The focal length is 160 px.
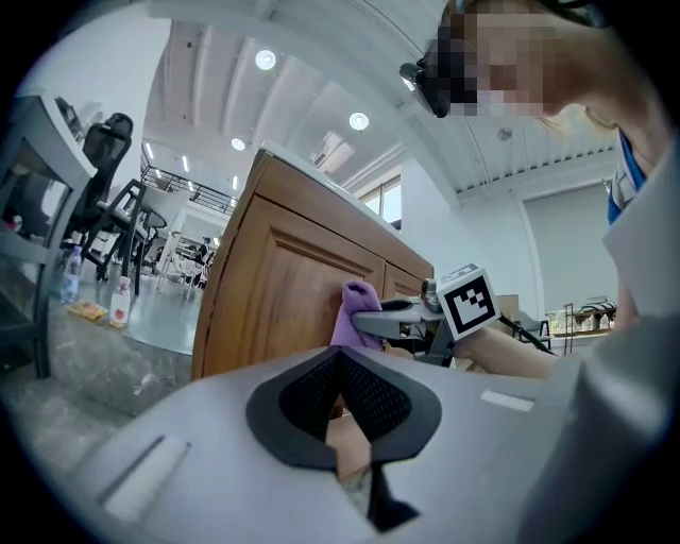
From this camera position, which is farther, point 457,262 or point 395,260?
point 457,262

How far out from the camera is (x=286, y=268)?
216mm

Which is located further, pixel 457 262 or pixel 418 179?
pixel 418 179

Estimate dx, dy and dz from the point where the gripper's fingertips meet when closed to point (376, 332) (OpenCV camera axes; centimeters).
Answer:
(4.4, 3.9, 10.3)

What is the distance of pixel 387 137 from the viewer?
375.3 cm

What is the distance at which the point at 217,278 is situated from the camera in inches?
6.01

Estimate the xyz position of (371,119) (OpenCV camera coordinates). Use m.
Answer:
(0.840, -3.932, 3.337)

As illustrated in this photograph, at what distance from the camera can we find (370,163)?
4.857m

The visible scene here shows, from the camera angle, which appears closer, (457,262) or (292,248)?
(292,248)

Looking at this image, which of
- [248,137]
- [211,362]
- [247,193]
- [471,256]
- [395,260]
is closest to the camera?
[211,362]

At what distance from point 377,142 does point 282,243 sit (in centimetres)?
543.9

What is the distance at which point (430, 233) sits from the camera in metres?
3.010

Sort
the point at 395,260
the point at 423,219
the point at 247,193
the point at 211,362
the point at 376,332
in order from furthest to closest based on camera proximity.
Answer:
the point at 423,219 > the point at 395,260 > the point at 376,332 > the point at 247,193 > the point at 211,362

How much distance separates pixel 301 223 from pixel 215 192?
7447 millimetres

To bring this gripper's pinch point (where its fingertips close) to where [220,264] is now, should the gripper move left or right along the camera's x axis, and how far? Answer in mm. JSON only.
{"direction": "left", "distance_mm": 142}

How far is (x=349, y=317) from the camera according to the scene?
24.7 cm

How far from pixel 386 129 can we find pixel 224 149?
18.682 feet

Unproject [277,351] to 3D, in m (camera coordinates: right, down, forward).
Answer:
(-0.083, 0.113, 0.191)

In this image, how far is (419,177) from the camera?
3543 millimetres

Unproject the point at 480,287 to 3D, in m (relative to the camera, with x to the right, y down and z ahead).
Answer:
(0.159, 0.023, 0.146)

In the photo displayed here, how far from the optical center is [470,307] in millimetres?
150

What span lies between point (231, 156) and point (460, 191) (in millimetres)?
7385

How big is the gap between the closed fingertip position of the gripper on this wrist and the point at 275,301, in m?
0.129

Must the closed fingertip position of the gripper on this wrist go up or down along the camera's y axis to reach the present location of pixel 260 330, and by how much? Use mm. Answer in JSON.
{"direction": "down", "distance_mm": 28}

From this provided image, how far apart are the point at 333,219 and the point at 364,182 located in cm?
599.3

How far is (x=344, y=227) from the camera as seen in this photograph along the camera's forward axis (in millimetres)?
282

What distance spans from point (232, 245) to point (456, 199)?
346.3cm
